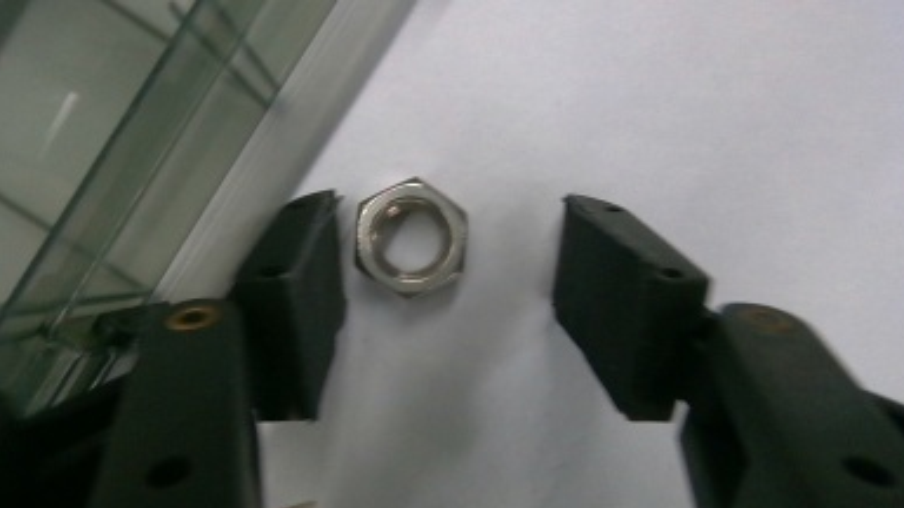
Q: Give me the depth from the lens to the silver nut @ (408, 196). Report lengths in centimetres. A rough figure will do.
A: roughly 9 centimetres
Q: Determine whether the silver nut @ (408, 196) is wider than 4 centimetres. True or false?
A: false
